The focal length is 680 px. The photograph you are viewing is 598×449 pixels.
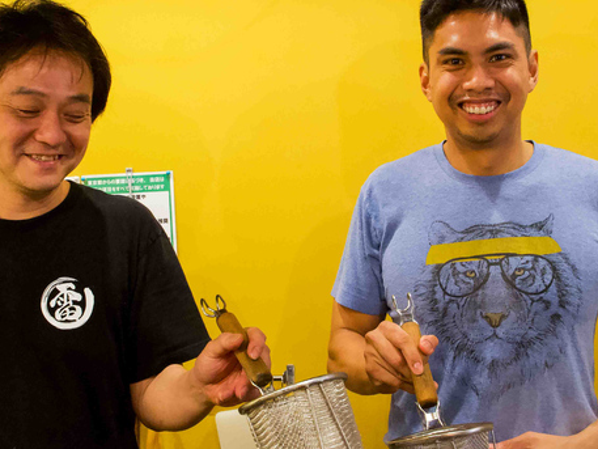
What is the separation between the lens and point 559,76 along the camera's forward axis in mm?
2198

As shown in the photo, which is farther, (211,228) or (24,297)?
(211,228)

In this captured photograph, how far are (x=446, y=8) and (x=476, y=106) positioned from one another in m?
0.23

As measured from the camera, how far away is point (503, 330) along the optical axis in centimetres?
151

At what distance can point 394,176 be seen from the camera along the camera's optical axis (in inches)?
64.6

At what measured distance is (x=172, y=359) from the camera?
1.25 metres

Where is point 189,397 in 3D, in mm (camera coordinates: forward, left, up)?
(1188, 192, -302)

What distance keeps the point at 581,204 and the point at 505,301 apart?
0.90 ft

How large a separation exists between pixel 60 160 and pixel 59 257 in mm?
180

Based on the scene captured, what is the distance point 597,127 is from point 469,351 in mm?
1069

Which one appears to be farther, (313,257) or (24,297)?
(313,257)

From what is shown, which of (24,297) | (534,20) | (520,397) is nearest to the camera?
(24,297)

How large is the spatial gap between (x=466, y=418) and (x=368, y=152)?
39.6 inches

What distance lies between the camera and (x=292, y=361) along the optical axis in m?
2.29

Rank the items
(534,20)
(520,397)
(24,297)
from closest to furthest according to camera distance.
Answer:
1. (24,297)
2. (520,397)
3. (534,20)

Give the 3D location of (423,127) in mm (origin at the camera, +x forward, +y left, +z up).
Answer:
(2233, -403, 315)

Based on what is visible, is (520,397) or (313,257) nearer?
(520,397)

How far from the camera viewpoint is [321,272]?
7.48 feet

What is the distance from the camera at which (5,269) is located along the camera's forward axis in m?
1.22

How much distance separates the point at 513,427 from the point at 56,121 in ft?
3.69

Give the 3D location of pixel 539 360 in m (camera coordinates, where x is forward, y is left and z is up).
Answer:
(1.50, -0.52, -0.29)

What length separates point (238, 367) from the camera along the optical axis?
1143mm

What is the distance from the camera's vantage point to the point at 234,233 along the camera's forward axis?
7.55ft
